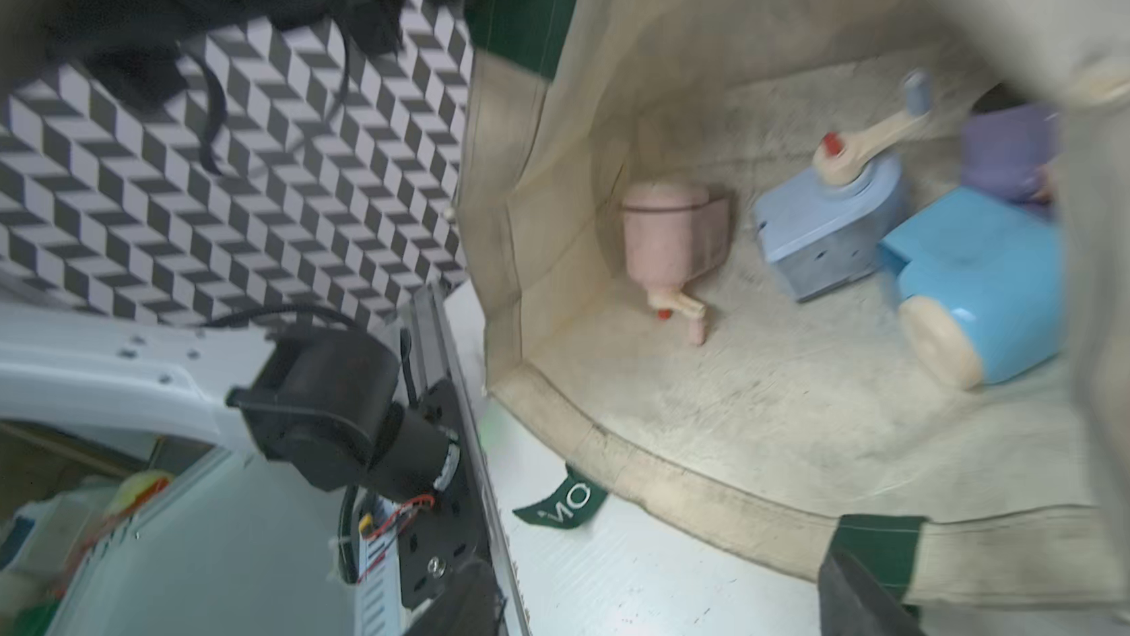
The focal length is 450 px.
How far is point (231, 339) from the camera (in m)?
0.287
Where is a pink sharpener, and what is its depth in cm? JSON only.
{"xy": [673, 234], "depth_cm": 33.1}
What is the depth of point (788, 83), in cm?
29.7
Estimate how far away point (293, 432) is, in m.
0.275
